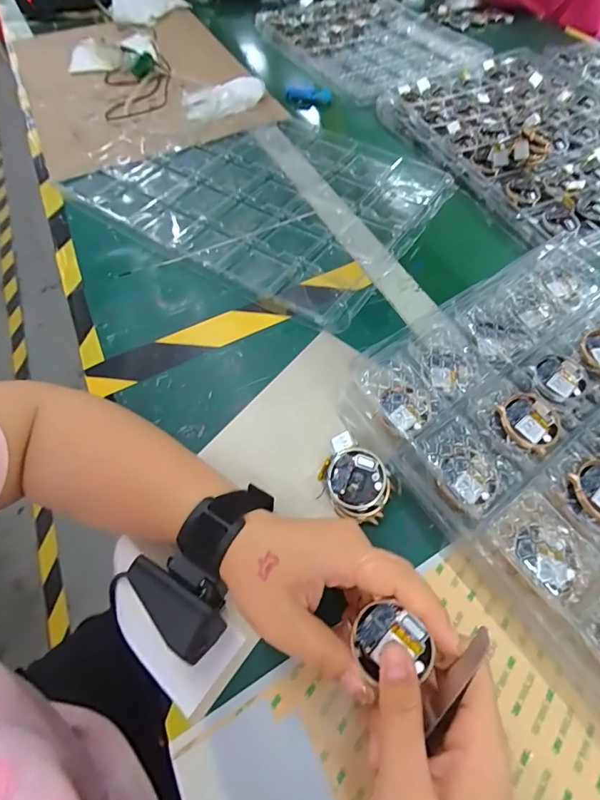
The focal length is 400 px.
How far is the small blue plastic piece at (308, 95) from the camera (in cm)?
69.7
